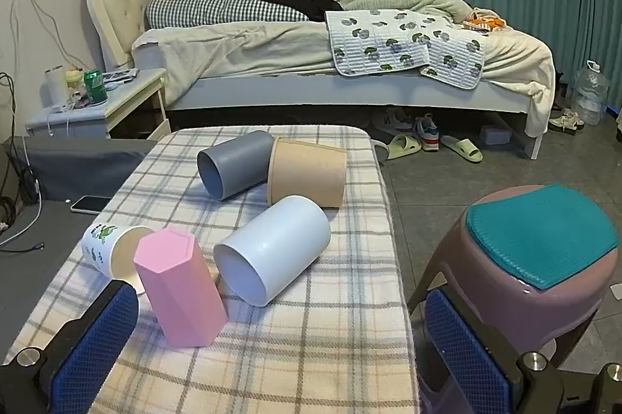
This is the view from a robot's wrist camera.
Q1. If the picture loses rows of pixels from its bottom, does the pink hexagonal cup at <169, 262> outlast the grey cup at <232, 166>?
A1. No

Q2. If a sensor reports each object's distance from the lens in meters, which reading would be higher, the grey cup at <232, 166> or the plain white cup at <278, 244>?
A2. The grey cup

